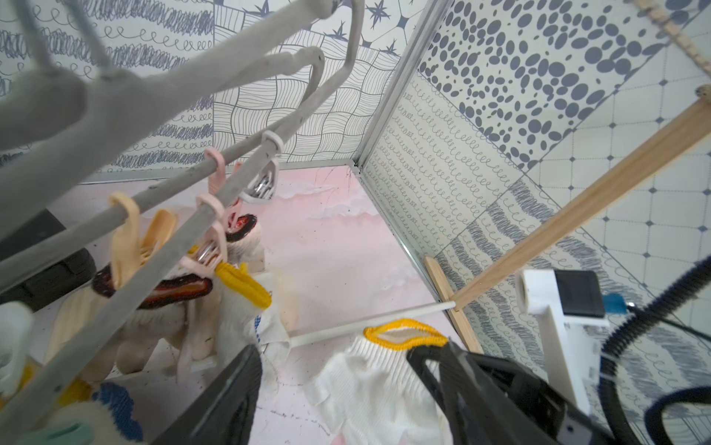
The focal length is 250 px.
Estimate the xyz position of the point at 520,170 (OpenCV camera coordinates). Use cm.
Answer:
(29.7, -7.4, 43.7)

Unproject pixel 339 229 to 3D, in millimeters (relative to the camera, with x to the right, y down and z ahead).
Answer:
(-24, 26, 538)

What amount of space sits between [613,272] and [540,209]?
0.398 feet

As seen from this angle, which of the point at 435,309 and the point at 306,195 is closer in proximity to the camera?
the point at 435,309

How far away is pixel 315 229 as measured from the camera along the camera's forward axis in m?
0.51

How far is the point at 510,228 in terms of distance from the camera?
46.4 centimetres

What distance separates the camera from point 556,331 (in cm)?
17.2

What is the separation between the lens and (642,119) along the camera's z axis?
31.7cm

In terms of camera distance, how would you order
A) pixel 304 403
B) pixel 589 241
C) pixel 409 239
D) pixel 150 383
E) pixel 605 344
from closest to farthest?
pixel 605 344 → pixel 150 383 → pixel 304 403 → pixel 589 241 → pixel 409 239

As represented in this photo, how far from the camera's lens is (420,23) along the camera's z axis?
0.52 metres

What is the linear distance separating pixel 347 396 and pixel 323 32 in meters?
0.51

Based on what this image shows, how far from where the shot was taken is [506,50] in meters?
0.43

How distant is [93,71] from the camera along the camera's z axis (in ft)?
1.07

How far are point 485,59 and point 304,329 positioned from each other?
1.771 ft

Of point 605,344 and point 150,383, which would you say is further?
point 150,383

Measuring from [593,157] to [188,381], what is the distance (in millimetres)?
610

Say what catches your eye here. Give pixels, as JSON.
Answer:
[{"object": "grey hanger", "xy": [192, 73]}]

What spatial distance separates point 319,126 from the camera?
591 millimetres
